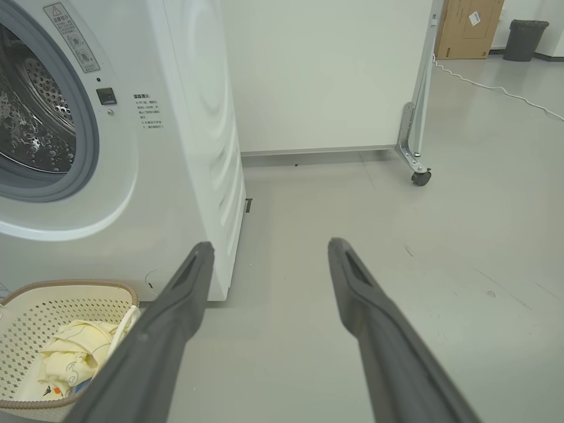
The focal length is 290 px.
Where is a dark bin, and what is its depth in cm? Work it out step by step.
Pixel: (525, 40)
Opposite edges: (509, 36), (538, 43)
Size in pixels = sqrt((538 - 509)^2 + (43 - 36)^2) = 30 px
True size ≈ 23.9 cm
Depth = focal length * true size / size in pixels = 290 * 23.9 / 30 = 231.0 cm
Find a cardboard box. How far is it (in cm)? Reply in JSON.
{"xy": [469, 28], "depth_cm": 230.6}
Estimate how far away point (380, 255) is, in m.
0.736
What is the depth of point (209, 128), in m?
0.533
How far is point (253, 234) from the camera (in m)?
0.838
